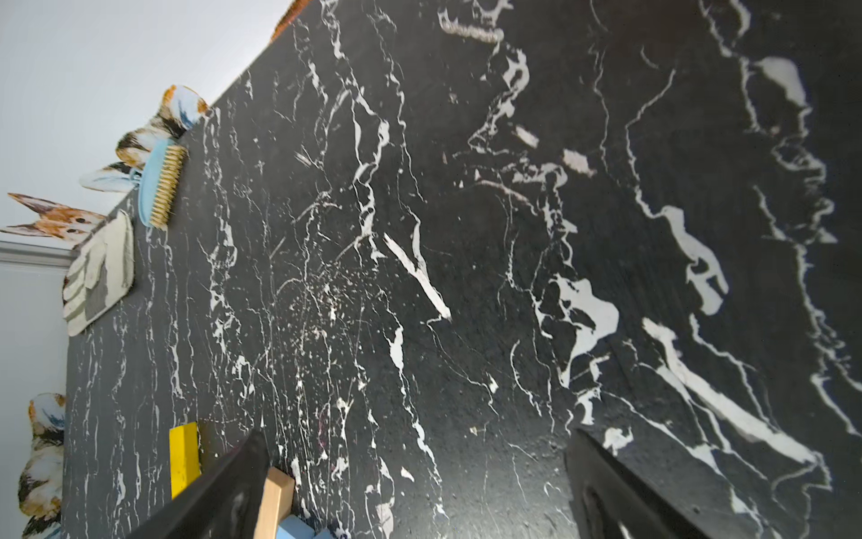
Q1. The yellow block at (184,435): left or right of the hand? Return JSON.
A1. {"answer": "left"}

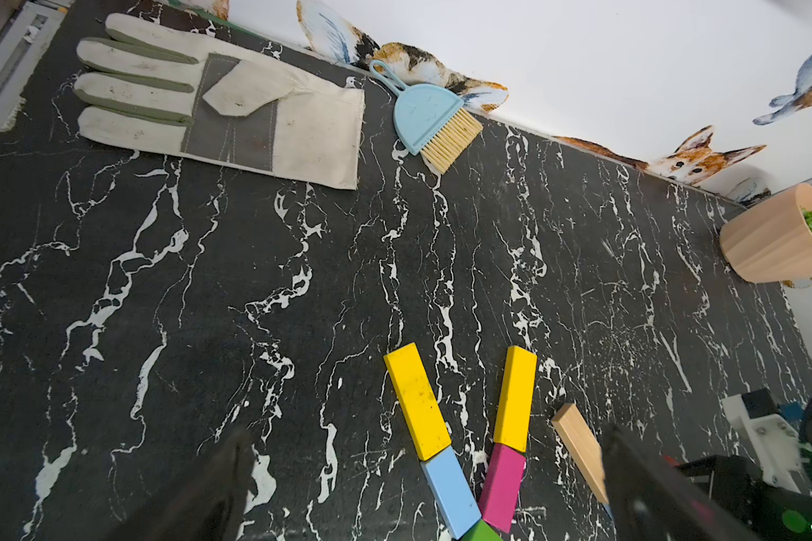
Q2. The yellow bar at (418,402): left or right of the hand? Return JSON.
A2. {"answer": "left"}

